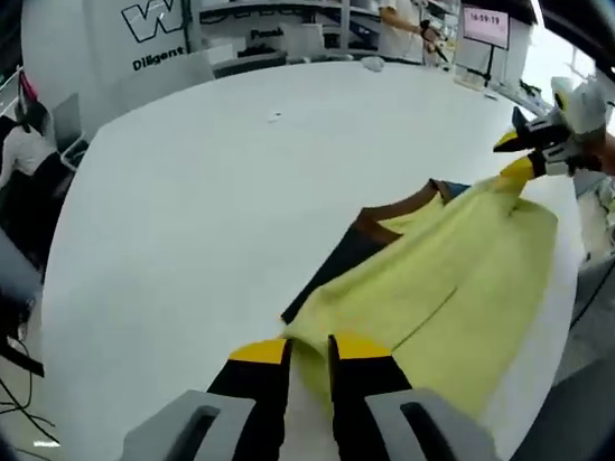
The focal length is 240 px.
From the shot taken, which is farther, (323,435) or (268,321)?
(268,321)

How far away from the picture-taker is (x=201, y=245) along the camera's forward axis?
0.707 ft

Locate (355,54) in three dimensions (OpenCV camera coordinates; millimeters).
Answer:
(528, -1930, 2040)

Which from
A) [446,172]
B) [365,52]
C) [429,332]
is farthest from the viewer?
[365,52]

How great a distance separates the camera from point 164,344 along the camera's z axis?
14.8cm

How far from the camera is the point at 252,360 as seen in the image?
0.275ft

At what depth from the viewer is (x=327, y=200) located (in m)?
0.255

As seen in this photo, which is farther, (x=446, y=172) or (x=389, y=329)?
(x=446, y=172)

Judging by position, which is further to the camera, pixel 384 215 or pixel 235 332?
pixel 384 215

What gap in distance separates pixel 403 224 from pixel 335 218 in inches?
2.78

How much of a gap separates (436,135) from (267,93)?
0.431 metres

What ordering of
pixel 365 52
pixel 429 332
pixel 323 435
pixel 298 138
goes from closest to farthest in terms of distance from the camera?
pixel 323 435
pixel 429 332
pixel 298 138
pixel 365 52

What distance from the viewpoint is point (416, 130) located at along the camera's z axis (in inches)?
15.57

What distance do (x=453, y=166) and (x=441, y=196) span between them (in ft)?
0.344

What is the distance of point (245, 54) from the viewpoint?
163.3 centimetres

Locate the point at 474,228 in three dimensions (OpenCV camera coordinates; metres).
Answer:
(0.186, -0.002, 0.218)

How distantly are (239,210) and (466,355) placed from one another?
0.254m

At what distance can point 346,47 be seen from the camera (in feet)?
6.399

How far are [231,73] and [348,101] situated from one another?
2.037 m

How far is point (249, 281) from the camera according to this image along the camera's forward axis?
19.0 cm

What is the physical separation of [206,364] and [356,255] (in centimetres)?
15.1

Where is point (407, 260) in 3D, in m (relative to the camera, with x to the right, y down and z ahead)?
(0.086, 0.025, 0.191)

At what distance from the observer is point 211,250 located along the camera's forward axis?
0.694 ft
